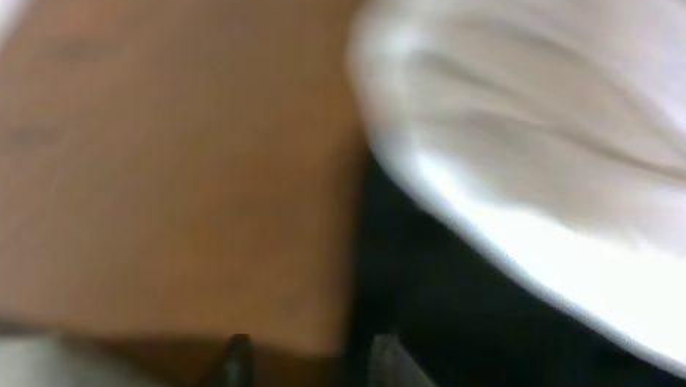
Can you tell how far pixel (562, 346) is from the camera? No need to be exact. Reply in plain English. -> Along the camera's viewing axis, pixel (562, 346) is 17 centimetres out.
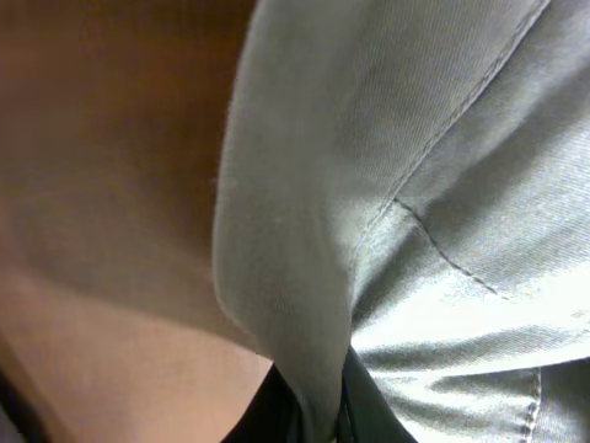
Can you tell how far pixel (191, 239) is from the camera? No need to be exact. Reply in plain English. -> Along the camera's viewing axis, pixel (191, 239) is 8 centimetres out.
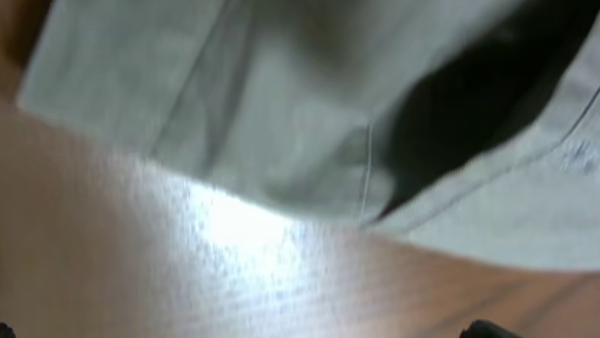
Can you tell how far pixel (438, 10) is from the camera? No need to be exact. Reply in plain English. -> Along the camera's viewing axis, pixel (438, 10) is 12 centimetres out.
